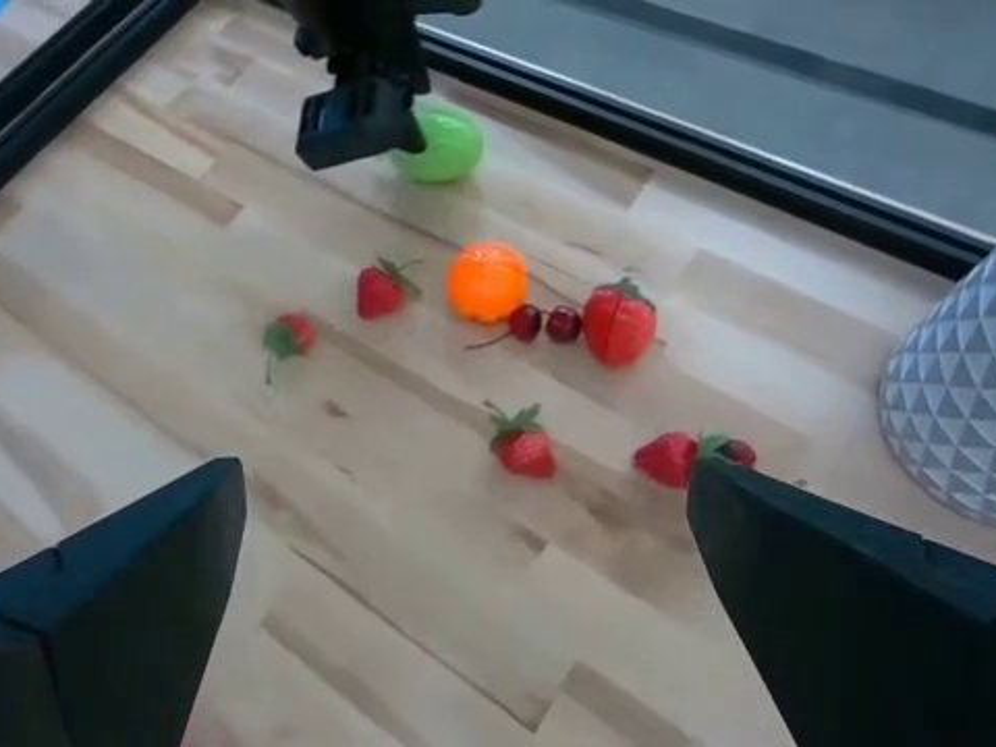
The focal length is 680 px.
Given a maximum fingertip travel of 720 mm, is the berry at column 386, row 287 within reach of the gripper? Yes or no?

yes

If the robot picked up the white pot at column 980, row 397, which horizontal direction would it need to carry it to reach the berry?

left

What 3D move in camera directions (left/right, up/down, forward/back) takes the red toy fruit at column 617, row 310 to the position of the berry at column 386, row 287?

136 mm left, 19 mm up and 46 mm forward

The berry is fixed in place. Closer to the camera or farther from it: which way does the white pot at column 980, row 397 have to go to reach it?

farther

